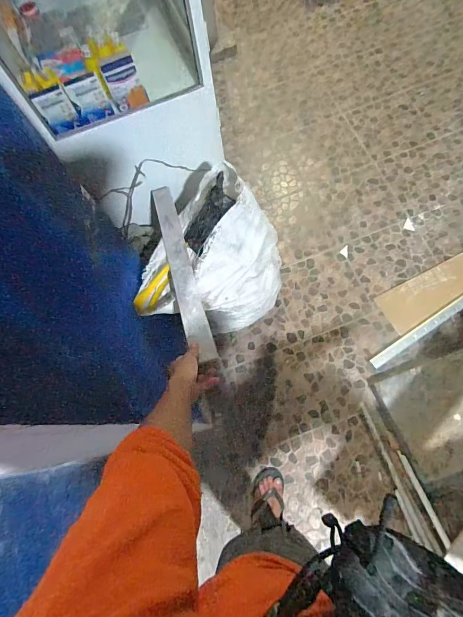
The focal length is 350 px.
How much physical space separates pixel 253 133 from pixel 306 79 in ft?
1.339

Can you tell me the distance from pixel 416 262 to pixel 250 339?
2.482 ft

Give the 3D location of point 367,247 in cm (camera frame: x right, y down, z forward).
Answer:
(58.3, -26.2, 148.5)

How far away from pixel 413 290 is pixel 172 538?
1.363 m

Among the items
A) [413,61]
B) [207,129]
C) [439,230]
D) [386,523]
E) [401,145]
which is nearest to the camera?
[207,129]

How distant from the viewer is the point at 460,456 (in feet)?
3.831

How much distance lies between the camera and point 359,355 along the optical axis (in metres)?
1.335

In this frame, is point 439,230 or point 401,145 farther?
point 401,145

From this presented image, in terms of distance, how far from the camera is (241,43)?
6.592ft

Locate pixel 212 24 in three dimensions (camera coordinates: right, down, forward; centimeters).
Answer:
(-10.1, -147.9, 180.7)

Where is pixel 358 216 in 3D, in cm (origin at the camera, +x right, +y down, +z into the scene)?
(56.1, -40.4, 153.0)

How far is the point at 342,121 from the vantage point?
173.2cm

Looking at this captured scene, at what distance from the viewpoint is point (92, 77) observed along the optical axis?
792 millimetres

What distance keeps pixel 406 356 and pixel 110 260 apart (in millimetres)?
1117

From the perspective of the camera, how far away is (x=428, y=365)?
128.1 centimetres

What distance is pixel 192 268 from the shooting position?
35.10 inches

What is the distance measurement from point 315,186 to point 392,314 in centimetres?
71.8

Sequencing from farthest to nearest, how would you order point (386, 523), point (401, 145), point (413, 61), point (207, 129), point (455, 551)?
point (413, 61) > point (401, 145) > point (386, 523) > point (207, 129) > point (455, 551)

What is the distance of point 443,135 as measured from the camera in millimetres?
1588

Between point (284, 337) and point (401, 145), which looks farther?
point (401, 145)

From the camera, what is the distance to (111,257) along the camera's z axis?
2.714 feet

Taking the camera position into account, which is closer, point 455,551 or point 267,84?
point 455,551

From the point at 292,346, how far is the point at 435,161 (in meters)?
1.056
